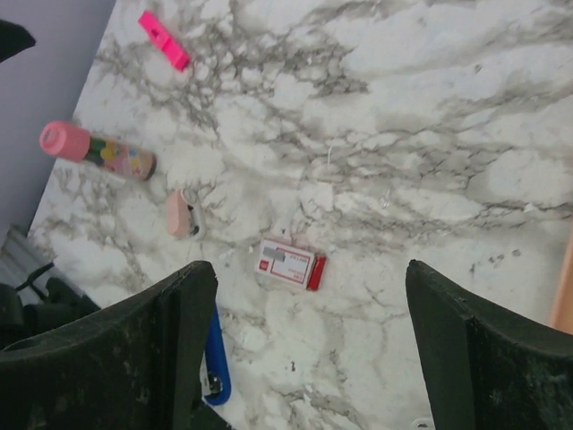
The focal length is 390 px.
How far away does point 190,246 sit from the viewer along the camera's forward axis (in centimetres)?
49.4

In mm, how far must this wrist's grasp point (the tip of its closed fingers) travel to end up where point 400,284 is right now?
214

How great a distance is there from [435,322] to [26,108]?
0.806 m

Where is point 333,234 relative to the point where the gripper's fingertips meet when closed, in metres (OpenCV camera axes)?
(0.038, -0.001, 0.235)

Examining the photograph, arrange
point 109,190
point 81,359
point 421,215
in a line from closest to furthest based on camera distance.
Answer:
point 81,359 → point 421,215 → point 109,190

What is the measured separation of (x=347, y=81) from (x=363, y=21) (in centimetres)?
6.8

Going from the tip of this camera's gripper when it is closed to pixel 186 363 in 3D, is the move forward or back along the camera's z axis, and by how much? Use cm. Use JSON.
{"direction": "back", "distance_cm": 3.0}

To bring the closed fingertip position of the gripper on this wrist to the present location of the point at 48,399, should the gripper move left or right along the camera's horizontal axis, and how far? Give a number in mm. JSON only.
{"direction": "left", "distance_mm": 46}

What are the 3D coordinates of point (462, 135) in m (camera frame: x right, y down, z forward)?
(0.155, -0.070, 0.328)

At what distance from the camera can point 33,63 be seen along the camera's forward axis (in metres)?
0.695

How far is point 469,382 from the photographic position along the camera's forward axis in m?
0.080

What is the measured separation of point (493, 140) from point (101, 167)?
451mm

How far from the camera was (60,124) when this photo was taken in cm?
46.3

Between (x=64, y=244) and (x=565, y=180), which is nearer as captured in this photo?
(x=565, y=180)

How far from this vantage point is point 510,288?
11.27 inches

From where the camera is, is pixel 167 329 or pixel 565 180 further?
pixel 565 180

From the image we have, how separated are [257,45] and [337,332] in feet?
1.170

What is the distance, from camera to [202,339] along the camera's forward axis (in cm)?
13.5

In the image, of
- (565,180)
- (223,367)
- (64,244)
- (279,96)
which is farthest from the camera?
(64,244)

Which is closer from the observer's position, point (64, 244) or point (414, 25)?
point (414, 25)

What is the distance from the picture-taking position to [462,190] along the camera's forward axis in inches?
12.60

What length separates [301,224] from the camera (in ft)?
1.335

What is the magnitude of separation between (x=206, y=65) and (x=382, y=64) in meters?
0.260

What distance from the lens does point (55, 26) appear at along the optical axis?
700 millimetres

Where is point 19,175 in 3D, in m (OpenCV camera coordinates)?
(-0.477, -0.071, 0.738)

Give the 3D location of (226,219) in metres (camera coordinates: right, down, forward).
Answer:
(-0.070, 0.006, 0.467)
